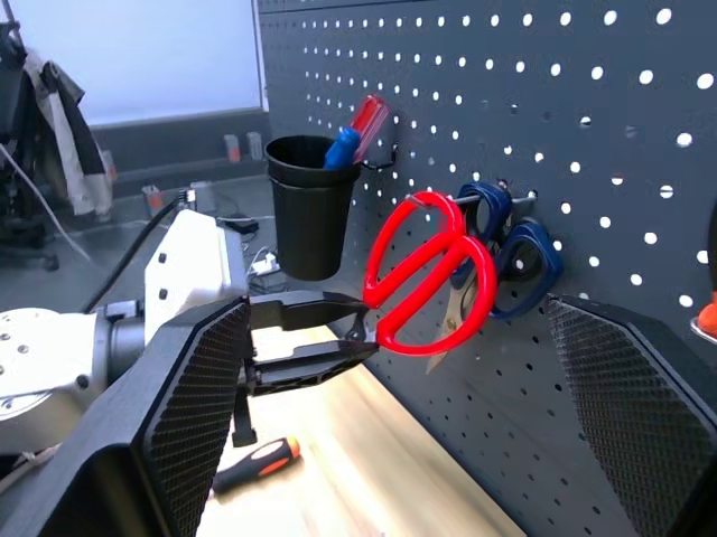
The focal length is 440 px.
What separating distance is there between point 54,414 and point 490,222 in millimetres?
242

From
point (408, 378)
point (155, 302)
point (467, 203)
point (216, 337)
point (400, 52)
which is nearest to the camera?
point (216, 337)

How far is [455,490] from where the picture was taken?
39.5 centimetres

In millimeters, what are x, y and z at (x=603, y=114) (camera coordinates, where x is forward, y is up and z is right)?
(208, 73, 119)

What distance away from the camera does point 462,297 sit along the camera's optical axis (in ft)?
0.985

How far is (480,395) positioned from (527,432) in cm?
4.9

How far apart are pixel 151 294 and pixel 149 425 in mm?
148

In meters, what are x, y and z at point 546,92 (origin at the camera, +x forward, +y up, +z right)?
(0.231, 0.093, 0.102)

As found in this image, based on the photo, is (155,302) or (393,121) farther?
(393,121)

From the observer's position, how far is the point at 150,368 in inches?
2.73

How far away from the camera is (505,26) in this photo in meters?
0.242

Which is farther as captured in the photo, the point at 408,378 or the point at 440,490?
the point at 408,378

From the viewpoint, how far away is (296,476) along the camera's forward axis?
42.0 centimetres

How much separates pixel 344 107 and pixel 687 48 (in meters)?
0.295

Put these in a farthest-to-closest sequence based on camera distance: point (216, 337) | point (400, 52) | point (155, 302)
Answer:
point (400, 52) > point (155, 302) > point (216, 337)

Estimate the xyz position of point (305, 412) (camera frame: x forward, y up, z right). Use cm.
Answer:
(49.2, -16.1, -5.3)

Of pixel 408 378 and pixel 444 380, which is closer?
pixel 444 380

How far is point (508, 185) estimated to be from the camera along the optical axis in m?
0.272

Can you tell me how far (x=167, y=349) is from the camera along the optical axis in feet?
0.241

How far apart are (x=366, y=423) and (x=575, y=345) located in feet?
1.335

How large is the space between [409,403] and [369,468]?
8.9 cm

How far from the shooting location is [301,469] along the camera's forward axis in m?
0.427

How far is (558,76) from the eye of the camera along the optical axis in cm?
22.2
